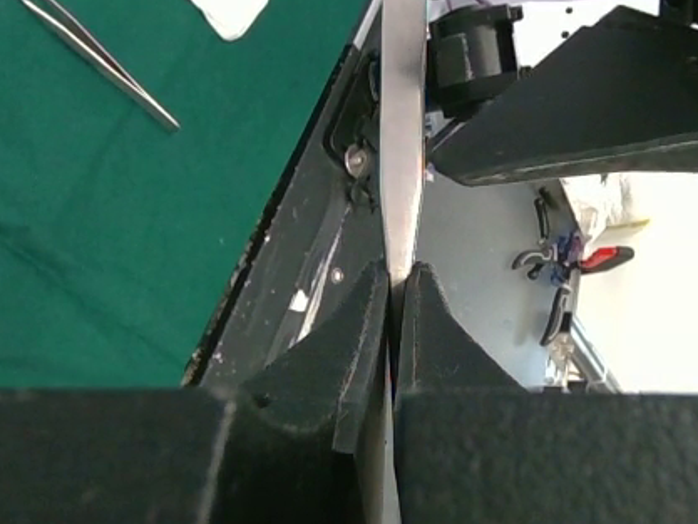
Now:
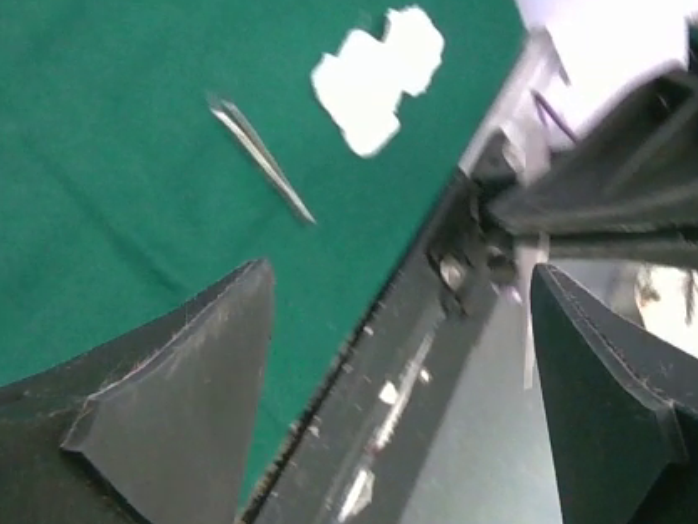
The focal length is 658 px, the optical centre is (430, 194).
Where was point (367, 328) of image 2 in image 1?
[265, 236]
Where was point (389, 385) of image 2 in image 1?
[299, 293]
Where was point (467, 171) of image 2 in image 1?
[360, 44]
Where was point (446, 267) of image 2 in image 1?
[347, 155]
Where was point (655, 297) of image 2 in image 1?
hidden
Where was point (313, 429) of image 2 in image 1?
[217, 356]
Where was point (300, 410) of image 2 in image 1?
[198, 337]
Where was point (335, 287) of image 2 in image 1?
[219, 196]
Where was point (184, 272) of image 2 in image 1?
[18, 208]
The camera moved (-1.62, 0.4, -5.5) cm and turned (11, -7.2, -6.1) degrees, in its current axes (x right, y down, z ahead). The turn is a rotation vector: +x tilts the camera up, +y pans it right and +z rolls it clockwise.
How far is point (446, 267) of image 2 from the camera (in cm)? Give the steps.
In image 1: (347, 155)
Lens distortion: small
Corrected for the turn = (347, 155) rotated by (-11, 7.2, 6.1) degrees = (428, 277)
Disparity in x = 428 - 446 = -18 px
Pixels from centre = 428 - 430 = -2 px
Depth = (focal length · move right - pixels from centre · move ahead) / disparity = (658 · (-1.62) - (-2) · (-5.5)) / (-18) = (-1065.96 - 11) / (-18) = -1076.96 / (-18) = 59.8 cm
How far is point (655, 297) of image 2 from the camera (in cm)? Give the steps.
In image 1: hidden, so can't triangulate
Depth ≈ 95.5 cm
